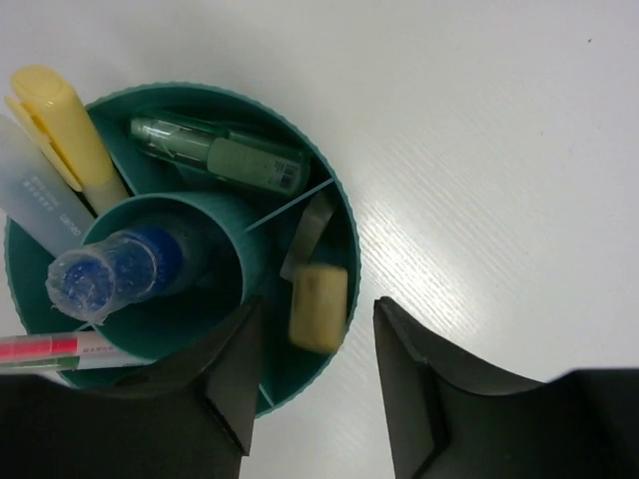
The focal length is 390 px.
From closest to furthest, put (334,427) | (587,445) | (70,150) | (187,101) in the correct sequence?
(587,445), (70,150), (187,101), (334,427)

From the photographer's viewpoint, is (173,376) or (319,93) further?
(319,93)

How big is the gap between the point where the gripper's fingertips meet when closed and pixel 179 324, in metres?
0.061

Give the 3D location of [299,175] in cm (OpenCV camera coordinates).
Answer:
(-1.4, -3.4, 19.4)

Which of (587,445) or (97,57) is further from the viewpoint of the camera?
(97,57)

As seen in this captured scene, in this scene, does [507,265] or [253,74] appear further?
[507,265]

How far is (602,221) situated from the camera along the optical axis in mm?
261

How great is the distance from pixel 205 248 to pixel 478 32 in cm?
21.4

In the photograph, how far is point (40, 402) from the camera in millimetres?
35

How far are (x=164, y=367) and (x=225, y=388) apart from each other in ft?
0.047

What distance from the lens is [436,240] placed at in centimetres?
26.0

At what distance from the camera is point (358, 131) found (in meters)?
0.249

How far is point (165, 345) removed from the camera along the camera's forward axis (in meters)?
0.150

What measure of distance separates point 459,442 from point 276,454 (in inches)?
10.12

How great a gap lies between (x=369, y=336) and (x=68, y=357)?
0.174m

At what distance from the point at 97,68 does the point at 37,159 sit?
0.420 feet

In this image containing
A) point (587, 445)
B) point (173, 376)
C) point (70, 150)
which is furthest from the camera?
point (70, 150)

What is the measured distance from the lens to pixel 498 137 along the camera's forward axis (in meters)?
0.251

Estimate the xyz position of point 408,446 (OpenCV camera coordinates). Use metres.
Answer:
(0.019, 0.047, 0.091)

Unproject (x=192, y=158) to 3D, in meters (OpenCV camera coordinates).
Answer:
(-0.063, -0.040, 0.184)

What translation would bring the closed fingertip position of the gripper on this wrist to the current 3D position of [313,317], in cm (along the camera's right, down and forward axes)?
(-0.3, 0.7, 0.2)

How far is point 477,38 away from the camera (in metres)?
0.242

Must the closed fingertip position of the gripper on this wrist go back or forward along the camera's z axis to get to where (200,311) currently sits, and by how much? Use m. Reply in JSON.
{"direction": "forward", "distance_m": 0.024}

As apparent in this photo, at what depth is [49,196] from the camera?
0.154 metres

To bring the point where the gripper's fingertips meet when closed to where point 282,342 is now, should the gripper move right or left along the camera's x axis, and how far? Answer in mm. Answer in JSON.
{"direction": "left", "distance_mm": 19}

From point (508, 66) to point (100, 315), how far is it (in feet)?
0.855

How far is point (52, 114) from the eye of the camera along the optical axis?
128mm
